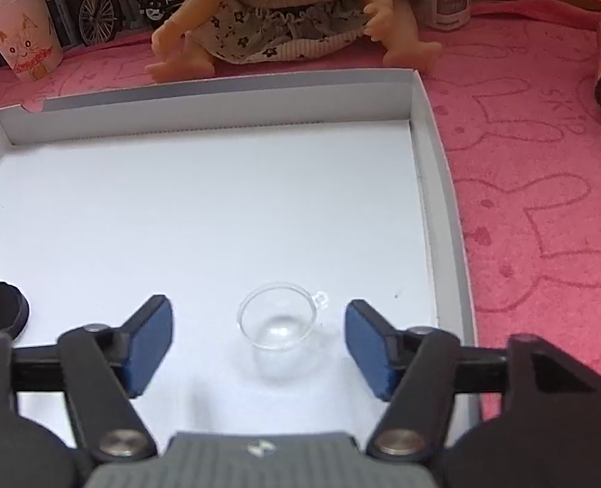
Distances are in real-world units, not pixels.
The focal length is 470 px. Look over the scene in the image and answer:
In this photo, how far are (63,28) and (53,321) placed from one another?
38.2 centimetres

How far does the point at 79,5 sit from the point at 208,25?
0.670 ft

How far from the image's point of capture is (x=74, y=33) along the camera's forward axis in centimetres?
44.2

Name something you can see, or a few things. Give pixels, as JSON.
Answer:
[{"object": "small clear cup", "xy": [279, 329]}]

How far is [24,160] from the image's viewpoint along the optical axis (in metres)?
0.30

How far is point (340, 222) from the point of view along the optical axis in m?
0.23

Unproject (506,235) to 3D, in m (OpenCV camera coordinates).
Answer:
(0.100, -0.002, 0.216)

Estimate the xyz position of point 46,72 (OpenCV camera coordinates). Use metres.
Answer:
(-0.258, -0.170, 0.411)

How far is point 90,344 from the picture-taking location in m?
0.09

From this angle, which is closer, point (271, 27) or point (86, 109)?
point (86, 109)

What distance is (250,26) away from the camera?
1.139 feet

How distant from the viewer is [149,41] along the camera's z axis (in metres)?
0.41

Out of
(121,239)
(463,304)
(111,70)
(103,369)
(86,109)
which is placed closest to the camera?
(103,369)

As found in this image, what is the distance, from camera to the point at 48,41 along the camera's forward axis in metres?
0.40

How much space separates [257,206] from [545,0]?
0.34 metres

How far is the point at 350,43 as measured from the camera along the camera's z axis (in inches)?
13.32

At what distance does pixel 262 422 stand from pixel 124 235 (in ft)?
0.42

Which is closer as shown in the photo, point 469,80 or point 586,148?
point 586,148
